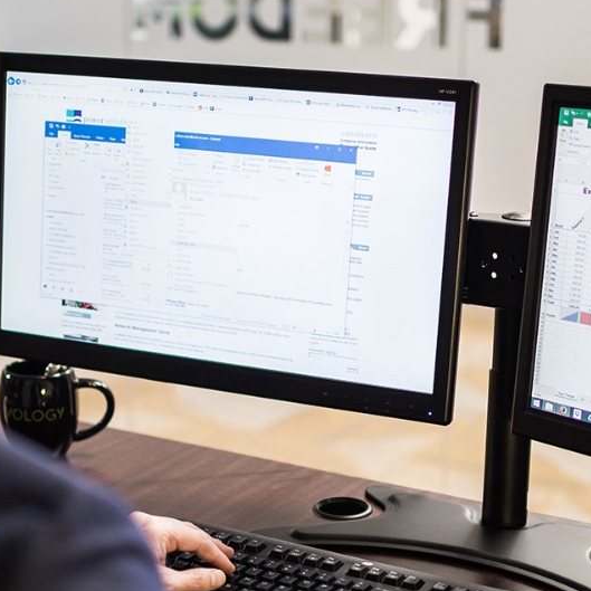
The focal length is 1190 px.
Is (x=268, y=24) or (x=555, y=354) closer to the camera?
(x=555, y=354)

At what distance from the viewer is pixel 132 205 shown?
4.94ft

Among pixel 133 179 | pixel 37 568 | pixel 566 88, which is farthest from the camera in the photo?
pixel 133 179

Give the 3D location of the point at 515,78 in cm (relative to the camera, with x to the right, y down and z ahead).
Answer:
(80, -79, 438)

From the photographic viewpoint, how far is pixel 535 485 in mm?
3634

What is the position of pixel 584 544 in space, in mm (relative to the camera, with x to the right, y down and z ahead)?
(344, 296, 1410)

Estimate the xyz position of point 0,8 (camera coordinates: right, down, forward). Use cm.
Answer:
(-130, -126, 527)

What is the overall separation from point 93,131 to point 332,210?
34 centimetres

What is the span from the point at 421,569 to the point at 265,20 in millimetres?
3683

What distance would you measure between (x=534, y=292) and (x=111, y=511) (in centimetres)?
78

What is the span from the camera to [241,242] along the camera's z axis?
1.46 meters

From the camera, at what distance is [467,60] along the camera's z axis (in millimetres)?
4423

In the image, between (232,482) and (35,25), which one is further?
(35,25)

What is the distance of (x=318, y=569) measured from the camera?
4.11 feet

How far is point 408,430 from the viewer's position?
4167mm

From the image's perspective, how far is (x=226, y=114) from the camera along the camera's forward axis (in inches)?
56.4

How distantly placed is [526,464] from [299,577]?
0.36 metres

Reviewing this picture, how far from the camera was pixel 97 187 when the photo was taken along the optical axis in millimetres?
1523

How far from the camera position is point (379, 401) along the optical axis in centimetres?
142

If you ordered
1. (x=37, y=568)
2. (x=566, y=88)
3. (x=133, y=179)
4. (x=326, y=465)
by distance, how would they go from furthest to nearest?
(x=326, y=465) > (x=133, y=179) > (x=566, y=88) > (x=37, y=568)

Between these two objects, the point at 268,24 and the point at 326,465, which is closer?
the point at 326,465

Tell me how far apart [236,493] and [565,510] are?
2180 millimetres

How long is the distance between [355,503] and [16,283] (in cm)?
54
